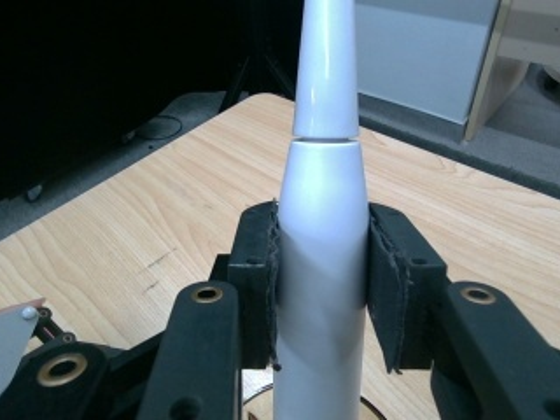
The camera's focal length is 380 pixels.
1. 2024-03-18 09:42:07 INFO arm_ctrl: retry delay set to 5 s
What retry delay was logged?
5 s
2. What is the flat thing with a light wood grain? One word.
Table
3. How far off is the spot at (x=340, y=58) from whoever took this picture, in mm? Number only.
81
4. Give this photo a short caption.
Gripper holding a tapered white object
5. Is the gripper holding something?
Yes, its jaws are closed around a smooth white object.
